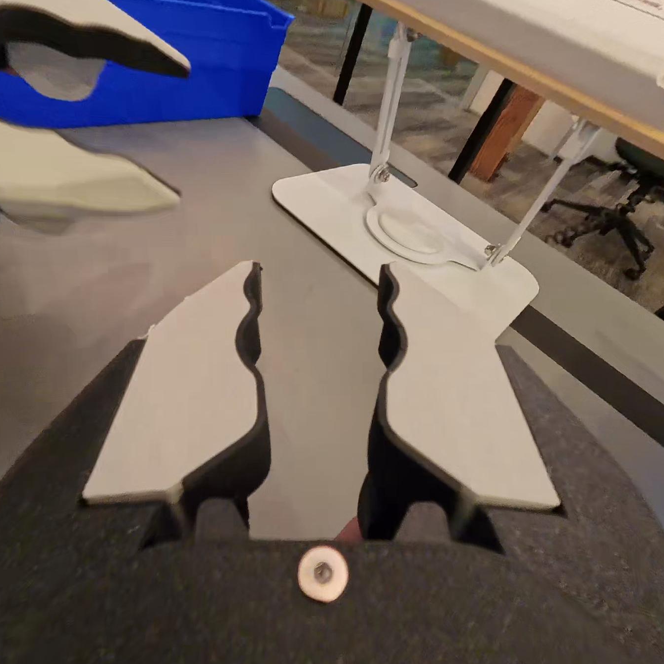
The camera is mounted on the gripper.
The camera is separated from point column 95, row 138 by 31.3 centimetres.
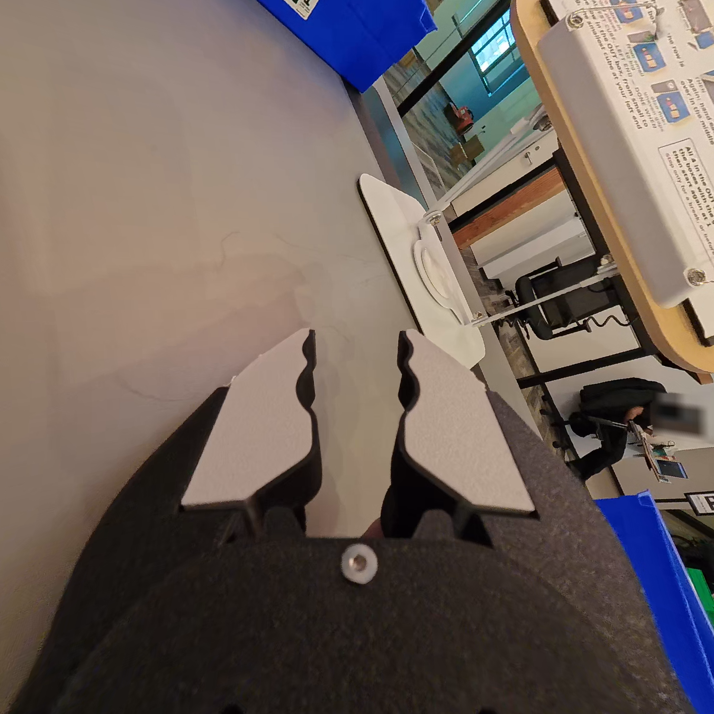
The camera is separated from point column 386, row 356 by 22.7 centimetres.
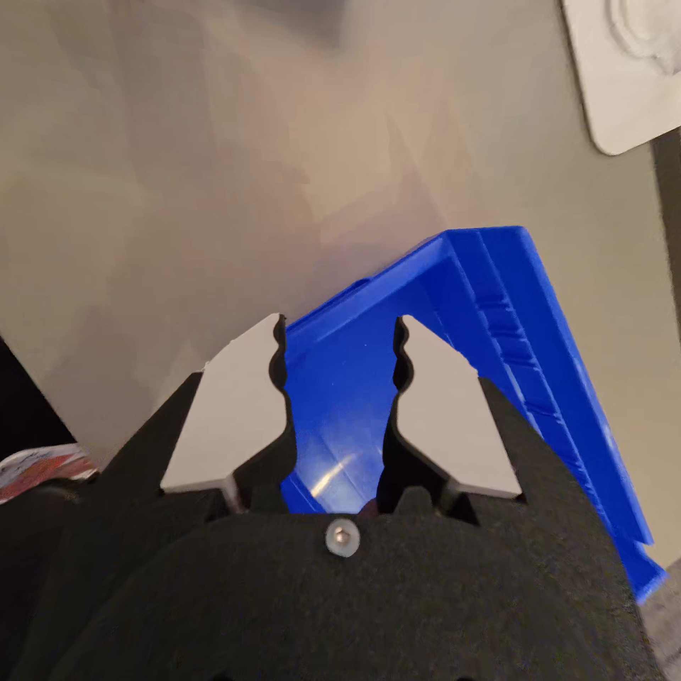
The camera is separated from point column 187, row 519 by 5.4 centimetres.
